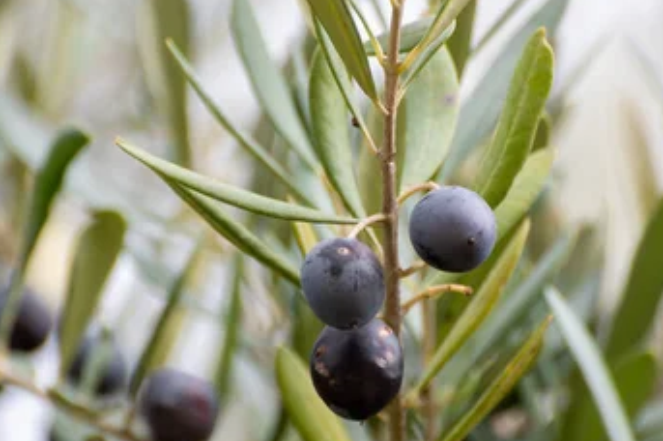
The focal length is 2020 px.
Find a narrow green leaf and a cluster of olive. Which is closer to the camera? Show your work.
Narrow green leaf: pixel (609, 414), depth: about 37.2 cm
Cluster of olive: pixel (362, 294), depth: about 30.7 cm
Compare the depths: 30.7 < 37.2
Closer to the camera: cluster of olive
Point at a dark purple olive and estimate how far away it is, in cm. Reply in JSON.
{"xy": [358, 370], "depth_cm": 31.9}
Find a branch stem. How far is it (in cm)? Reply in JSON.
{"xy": [397, 308], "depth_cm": 32.7}
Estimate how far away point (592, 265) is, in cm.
48.1
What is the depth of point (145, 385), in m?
0.447
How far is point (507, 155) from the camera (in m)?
0.327
